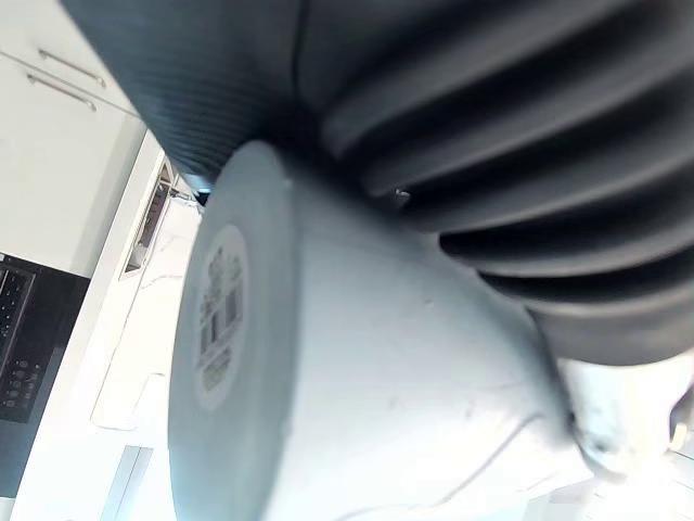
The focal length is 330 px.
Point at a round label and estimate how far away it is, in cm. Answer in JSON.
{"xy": [222, 297], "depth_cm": 7.6}
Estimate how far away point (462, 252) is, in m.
0.067
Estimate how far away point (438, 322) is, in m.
0.066
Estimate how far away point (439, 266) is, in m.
0.069
